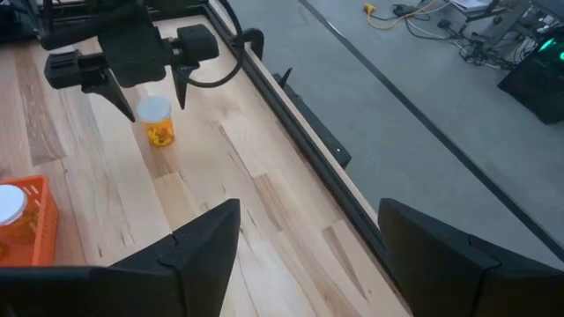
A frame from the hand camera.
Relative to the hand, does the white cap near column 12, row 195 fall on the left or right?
left
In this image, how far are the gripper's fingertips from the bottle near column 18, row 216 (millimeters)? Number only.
336
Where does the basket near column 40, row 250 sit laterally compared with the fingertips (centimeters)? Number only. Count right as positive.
-25.3
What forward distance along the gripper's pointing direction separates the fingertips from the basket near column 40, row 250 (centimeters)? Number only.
13.6
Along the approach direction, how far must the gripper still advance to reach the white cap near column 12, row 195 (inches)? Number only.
6.5
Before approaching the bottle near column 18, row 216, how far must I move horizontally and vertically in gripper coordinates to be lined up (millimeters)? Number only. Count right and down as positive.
-281, 100
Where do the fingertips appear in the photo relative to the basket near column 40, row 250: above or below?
above
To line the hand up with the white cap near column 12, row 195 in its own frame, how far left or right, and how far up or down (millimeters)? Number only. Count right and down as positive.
-291, 81
